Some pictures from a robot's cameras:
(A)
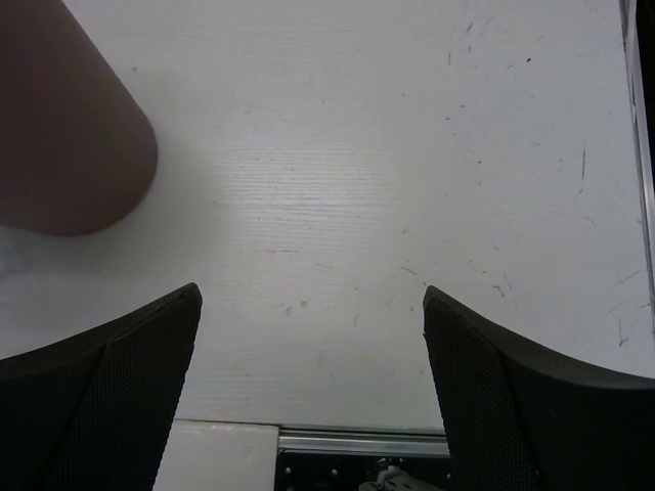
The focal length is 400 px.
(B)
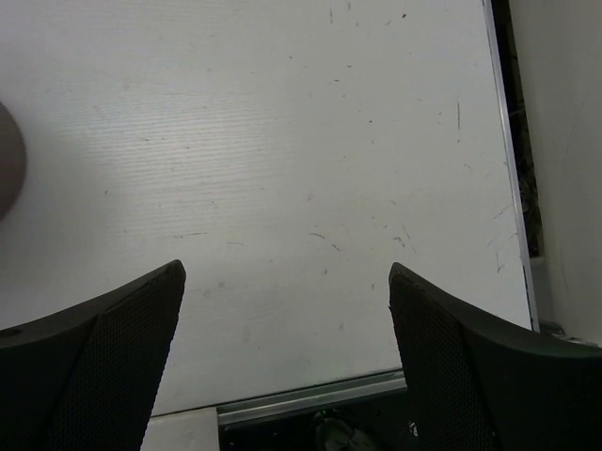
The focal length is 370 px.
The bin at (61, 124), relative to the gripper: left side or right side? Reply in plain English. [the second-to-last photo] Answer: I'm going with left.
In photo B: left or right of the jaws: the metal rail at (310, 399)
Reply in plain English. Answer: Right!
